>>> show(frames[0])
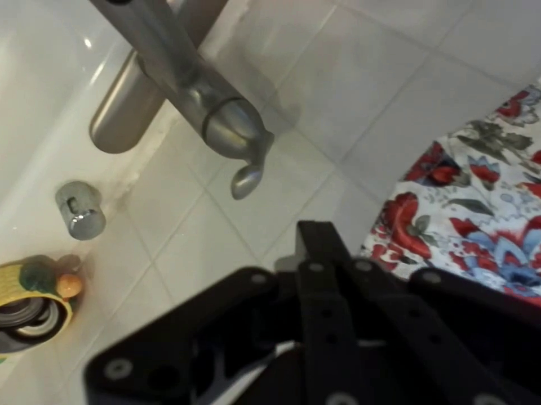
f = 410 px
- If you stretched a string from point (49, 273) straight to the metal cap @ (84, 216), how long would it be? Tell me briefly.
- It comes to 127 mm.
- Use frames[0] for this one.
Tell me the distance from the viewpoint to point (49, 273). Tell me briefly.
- Approximately 513 mm.
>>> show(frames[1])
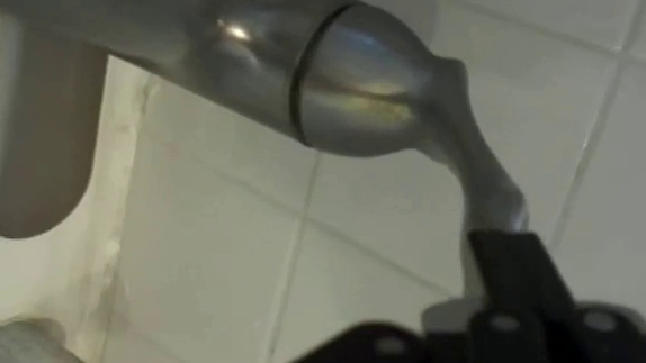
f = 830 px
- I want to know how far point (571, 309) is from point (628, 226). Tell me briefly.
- Just about 174 mm.
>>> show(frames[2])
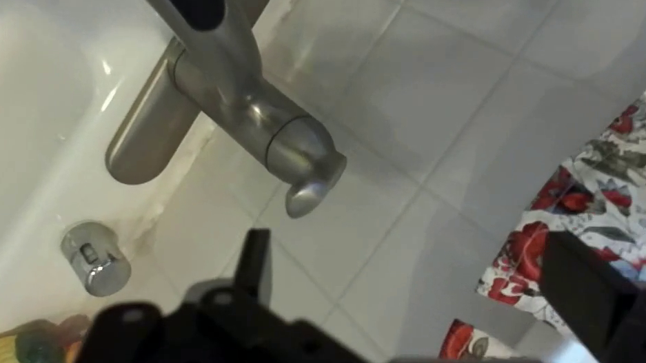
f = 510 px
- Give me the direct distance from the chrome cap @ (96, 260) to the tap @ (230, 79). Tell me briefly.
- Approximately 260 mm.
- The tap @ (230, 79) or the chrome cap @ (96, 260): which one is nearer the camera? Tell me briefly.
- Closer: the tap
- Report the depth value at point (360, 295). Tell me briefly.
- It's 383 mm away.
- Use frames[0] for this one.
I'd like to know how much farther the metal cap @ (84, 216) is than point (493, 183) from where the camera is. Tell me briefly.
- Roughly 256 mm.
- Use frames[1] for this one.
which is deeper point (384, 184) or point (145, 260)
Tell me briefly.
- Point (145, 260) sits farther back.
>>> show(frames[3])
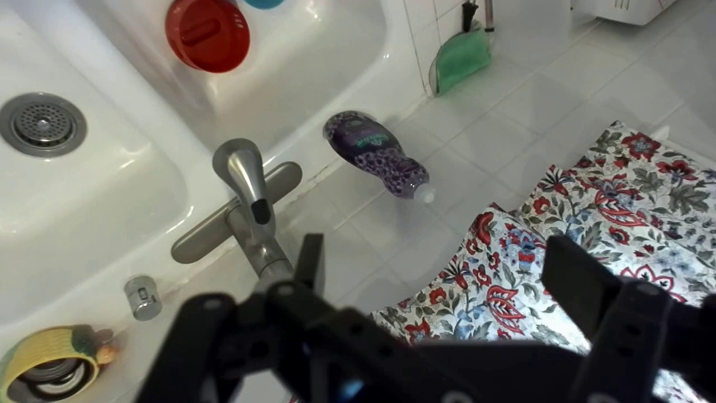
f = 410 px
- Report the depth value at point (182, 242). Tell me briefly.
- It's about 690 mm away.
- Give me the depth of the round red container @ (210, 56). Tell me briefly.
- Close to 713 mm.
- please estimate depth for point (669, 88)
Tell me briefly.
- Around 649 mm.
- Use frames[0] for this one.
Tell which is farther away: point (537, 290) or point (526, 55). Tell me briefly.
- Point (526, 55), by depth.
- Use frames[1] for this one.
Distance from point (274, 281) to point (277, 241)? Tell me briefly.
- It's about 21 mm.
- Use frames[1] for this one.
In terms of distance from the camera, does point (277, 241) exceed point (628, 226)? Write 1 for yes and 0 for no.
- 1
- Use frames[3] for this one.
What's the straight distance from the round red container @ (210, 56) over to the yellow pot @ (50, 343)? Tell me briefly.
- roughly 519 mm
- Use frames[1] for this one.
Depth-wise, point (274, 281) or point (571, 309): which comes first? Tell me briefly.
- Point (571, 309) is closer.
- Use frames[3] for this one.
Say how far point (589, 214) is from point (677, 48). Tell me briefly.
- It comes to 394 mm.
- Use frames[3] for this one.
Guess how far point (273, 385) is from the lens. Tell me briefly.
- The depth is 590 mm.
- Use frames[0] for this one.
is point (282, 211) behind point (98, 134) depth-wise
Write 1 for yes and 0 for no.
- 0
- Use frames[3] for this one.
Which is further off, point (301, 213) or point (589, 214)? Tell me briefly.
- Point (301, 213) is deeper.
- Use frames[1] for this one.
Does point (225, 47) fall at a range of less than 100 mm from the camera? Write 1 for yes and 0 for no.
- 0
